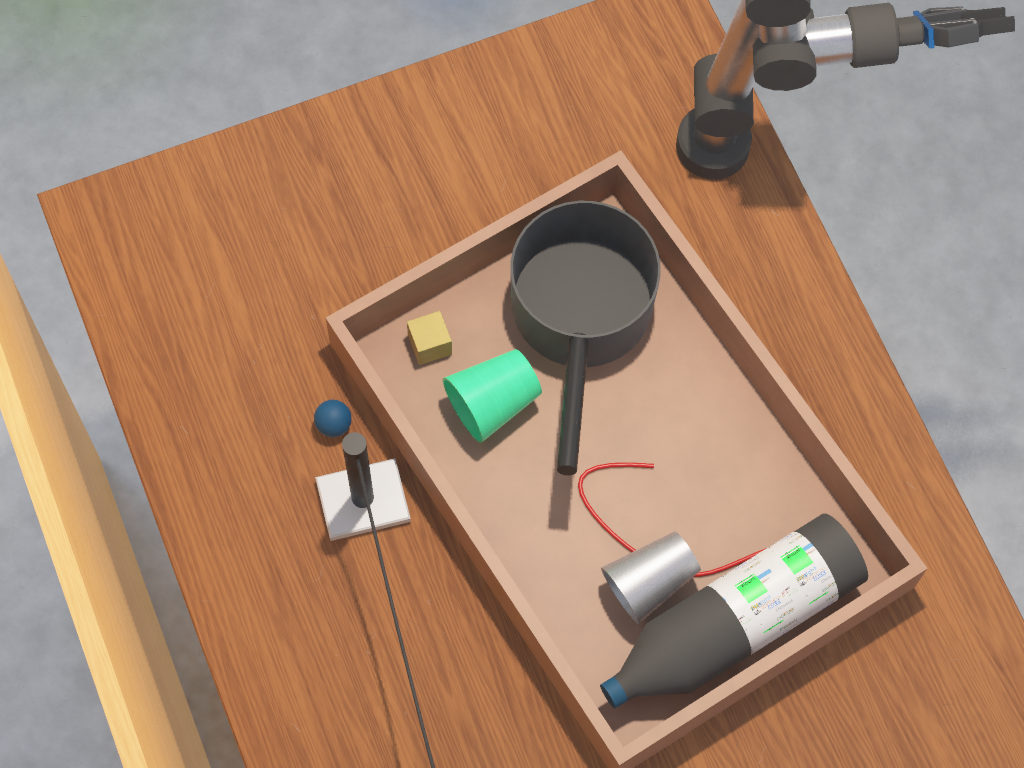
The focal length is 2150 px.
The camera's distance to the ball located at (332, 418) comes out to 7.9 feet.
Along the camera's viewing axis, the pot located at (582, 296) is 8.3 feet out.
From the viewpoint of this photo, the spot at pixel (537, 479) is 8.0 feet away.
The estimated distance from the ball located at (332, 418) to the block located at (429, 337) is 0.5 feet.
From the viewpoint of this photo, the spot at pixel (795, 3) is 7.3 feet away.
Comparing the spot at pixel (169, 0) with the block located at (429, 337), the object at greater depth is the spot at pixel (169, 0).
The real-world distance between the bottle located at (741, 612) and the spot at pixel (537, 479) is approximately 1.0 feet.
